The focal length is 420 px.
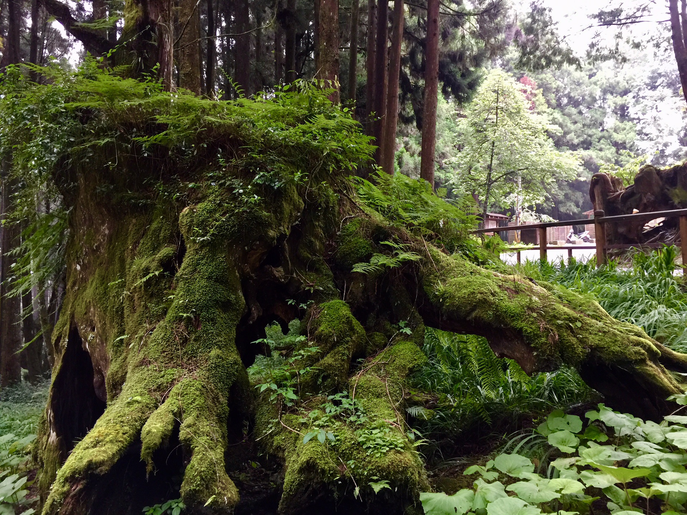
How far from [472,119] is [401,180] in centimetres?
1961

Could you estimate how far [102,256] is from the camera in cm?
362

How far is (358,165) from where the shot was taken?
4.89 metres

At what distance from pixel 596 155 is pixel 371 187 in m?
39.3

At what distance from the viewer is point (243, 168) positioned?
343 cm

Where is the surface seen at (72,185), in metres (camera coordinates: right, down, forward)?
(-2.42, -0.65, 3.75)

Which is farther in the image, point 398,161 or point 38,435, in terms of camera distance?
point 398,161

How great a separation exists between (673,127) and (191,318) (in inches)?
1754

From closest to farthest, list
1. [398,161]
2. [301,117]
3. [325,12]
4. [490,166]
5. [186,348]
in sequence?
[186,348] → [301,117] → [325,12] → [398,161] → [490,166]

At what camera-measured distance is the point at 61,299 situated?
4305 millimetres

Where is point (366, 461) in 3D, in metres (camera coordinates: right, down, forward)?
(0.13, 1.12, 2.30)

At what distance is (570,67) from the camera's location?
42.4 metres

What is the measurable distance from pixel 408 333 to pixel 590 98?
46659 mm

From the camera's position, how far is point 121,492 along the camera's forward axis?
7.68 feet

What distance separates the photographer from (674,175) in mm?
11562

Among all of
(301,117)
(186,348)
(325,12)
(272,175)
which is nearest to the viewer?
(186,348)

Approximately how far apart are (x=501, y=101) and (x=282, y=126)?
66.9 ft

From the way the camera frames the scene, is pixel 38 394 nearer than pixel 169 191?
No

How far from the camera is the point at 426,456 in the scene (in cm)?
326

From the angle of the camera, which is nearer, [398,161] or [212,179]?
[212,179]

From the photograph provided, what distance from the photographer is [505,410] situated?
11.7ft

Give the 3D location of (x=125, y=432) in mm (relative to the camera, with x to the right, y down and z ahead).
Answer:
(-1173, 946, 2258)

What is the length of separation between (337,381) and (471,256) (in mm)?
2018
